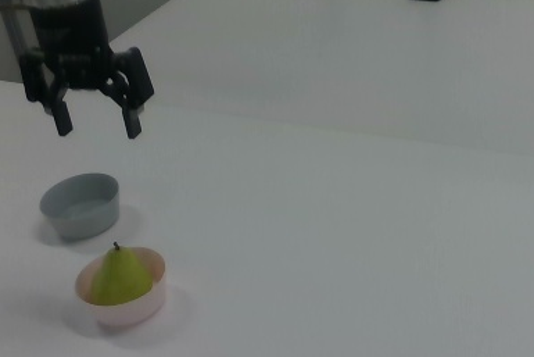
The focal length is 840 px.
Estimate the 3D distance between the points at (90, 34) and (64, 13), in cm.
3.5
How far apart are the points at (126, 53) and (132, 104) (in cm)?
6.1
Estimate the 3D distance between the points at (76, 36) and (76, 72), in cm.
5.7
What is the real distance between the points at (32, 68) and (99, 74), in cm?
8.5
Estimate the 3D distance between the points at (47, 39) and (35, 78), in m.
0.082
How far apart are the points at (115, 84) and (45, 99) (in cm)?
9.4
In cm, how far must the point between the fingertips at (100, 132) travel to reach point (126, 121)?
5.3
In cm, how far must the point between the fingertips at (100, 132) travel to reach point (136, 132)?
5.4
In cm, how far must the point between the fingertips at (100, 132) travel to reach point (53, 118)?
5.8
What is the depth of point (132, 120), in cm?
96.1
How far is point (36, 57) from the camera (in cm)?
95.9
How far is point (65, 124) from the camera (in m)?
1.001
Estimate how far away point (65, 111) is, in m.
1.001
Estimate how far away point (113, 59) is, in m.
0.929
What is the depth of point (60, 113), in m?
0.990
